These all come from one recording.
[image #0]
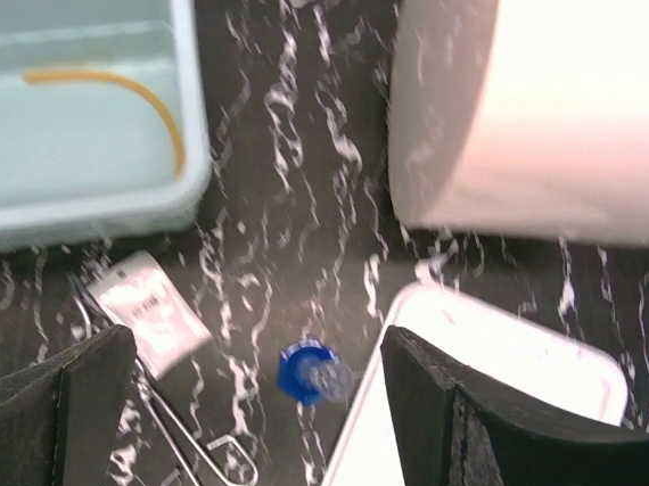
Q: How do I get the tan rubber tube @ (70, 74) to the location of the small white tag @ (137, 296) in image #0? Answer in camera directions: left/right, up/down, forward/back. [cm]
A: right by 7.0 cm / down by 20.0 cm / back by 2.9 cm
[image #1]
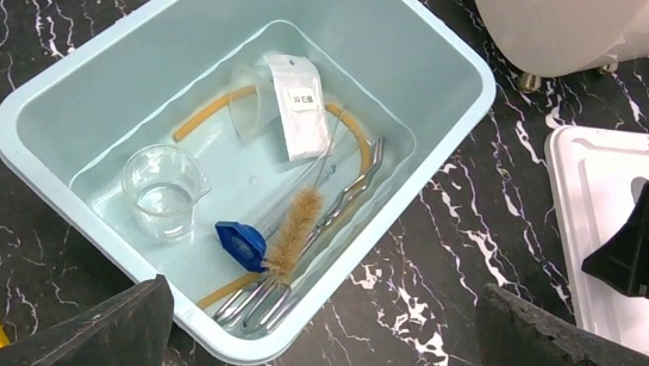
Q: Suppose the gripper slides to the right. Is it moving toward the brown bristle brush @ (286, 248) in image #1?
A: nope
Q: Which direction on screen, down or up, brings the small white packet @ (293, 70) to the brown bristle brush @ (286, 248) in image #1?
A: down
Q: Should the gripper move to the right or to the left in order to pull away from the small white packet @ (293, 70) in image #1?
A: right
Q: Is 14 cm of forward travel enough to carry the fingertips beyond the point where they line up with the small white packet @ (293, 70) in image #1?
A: nope
